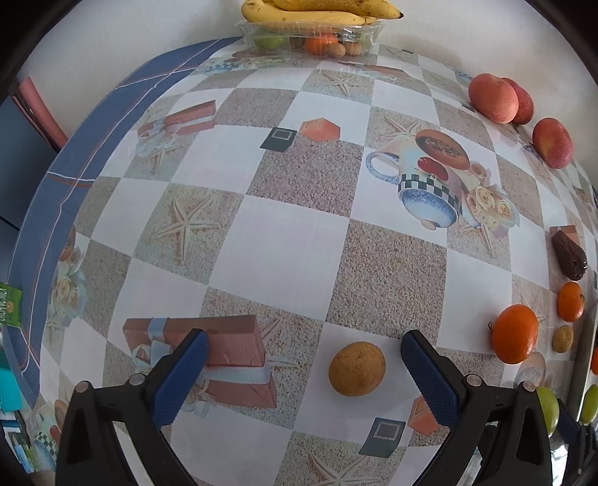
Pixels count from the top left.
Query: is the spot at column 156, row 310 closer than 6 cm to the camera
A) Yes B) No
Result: B
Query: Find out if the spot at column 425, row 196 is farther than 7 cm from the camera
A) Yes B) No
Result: A
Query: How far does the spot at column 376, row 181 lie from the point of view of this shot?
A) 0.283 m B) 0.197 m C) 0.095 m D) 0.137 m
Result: D
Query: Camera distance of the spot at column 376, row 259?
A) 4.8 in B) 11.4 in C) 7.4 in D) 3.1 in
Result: A
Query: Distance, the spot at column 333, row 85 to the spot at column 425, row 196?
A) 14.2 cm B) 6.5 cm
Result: A
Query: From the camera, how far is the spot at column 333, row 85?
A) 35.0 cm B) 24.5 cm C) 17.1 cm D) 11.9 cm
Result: C
